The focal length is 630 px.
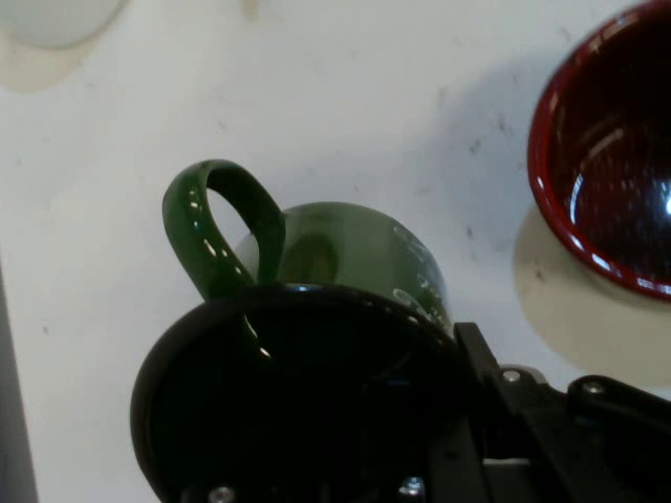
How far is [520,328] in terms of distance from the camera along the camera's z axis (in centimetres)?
28.3

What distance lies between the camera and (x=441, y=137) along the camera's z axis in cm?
31.2

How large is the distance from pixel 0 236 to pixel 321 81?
0.229 metres

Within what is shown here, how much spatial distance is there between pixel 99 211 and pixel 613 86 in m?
0.285

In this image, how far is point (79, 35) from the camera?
39.6 centimetres

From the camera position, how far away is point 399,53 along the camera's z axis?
1.075 feet

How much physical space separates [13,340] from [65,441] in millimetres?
73

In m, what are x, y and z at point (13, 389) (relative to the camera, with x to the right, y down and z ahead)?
(-0.191, 0.082, 0.379)

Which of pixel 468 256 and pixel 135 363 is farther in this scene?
pixel 135 363

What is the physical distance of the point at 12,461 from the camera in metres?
0.373

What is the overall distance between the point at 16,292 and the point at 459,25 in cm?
30.2

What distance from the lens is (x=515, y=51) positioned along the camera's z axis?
304 mm

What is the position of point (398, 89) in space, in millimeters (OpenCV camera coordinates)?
(32, -83, 325)

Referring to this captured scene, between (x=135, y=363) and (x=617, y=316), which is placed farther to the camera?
(x=135, y=363)

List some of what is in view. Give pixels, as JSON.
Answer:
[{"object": "green mug", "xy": [337, 305]}]

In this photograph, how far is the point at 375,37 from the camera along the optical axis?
1.103 ft

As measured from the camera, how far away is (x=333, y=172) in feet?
1.085

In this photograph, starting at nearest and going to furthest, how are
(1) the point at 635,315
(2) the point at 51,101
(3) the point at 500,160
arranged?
(1) the point at 635,315 → (3) the point at 500,160 → (2) the point at 51,101
